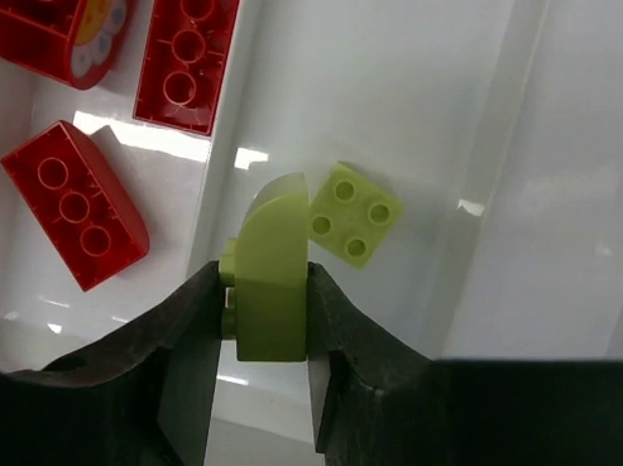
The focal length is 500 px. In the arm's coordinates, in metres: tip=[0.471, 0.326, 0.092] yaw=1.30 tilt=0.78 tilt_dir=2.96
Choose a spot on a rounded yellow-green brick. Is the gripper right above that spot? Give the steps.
Rounded yellow-green brick: pixel (272, 259)
Going straight down, the gripper lands at: (263, 274)
Offset right in the picture ≈ 0.004 m
Offset up in the picture ≈ 0.008 m
Picture right, in the arm's axes = (cos(yaw), sin(yaw)) = (cos(1.30), sin(1.30)) = (0.267, 0.964)
Picture up, in the arm's axes = (-sin(yaw), cos(yaw)) = (-0.964, 0.267)
Move = offset right × picture right + offset up × picture up = 0.004 × (0.267, 0.964) + 0.008 × (-0.964, 0.267) = (-0.007, 0.006) m
New position = tip + move = (0.471, 0.326) + (-0.007, 0.006) = (0.464, 0.332) m
Distance to move = √((-0.007)² + 0.006²) = 0.009 m
Lined up (within 0.02 m)? 0.009 < 0.02, so yes
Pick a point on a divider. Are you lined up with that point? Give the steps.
Divider: pixel (228, 101)
Going straight down, the gripper lands at: (263, 274)
Offset right in the picture ≈ -0.019 m
Offset up in the picture ≈ 0.056 m
Picture right, in the arm's axes = (cos(yaw), sin(yaw)) = (cos(1.30), sin(1.30)) = (0.267, 0.964)
Picture up, in the arm's axes = (-sin(yaw), cos(yaw)) = (-0.964, 0.267)
Move = offset right × picture right + offset up × picture up = -0.019 × (0.267, 0.964) + 0.056 × (-0.964, 0.267) = (-0.059, -0.003) m
New position = tip + move = (0.471, 0.326) + (-0.059, -0.003) = (0.412, 0.323) m
Distance to move = √((-0.059)² + (-0.003)²) = 0.059 m
Lined up (within 0.02 m)? 0.059 ≥ 0.02, so no
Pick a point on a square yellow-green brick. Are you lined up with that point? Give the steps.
Square yellow-green brick: pixel (356, 214)
Going straight down, the gripper lands at: (263, 274)
Offset right in the picture ≈ 0.029 m
Offset up in the picture ≈ 0.014 m
Picture right, in the arm's axes = (cos(yaw), sin(yaw)) = (cos(1.30), sin(1.30)) = (0.267, 0.964)
Picture up, in the arm's axes = (-sin(yaw), cos(yaw)) = (-0.964, 0.267)
Move = offset right × picture right + offset up × picture up = 0.029 × (0.267, 0.964) + 0.014 × (-0.964, 0.267) = (-0.006, 0.032) m
New position = tip + move = (0.471, 0.326) + (-0.006, 0.032) = (0.465, 0.358) m
Distance to move = √((-0.006)² + 0.032²) = 0.033 m
Lined up (within 0.02 m)? 0.033 ≥ 0.02, so no
